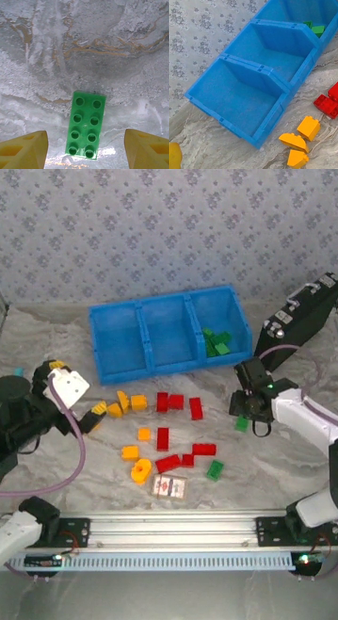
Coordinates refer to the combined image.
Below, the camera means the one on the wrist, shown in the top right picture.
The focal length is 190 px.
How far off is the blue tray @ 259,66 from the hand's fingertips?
It measures 36.2 cm.
